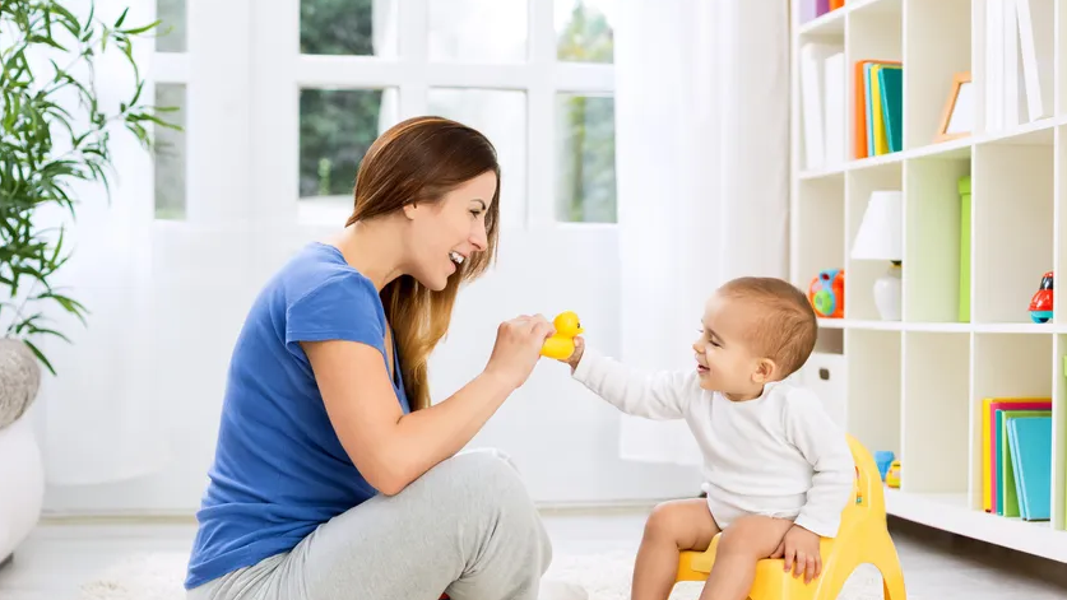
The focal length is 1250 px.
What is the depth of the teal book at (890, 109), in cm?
287.3
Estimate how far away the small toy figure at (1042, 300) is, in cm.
236.3
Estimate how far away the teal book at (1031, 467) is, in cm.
236.7
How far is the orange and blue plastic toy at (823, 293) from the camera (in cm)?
311.7
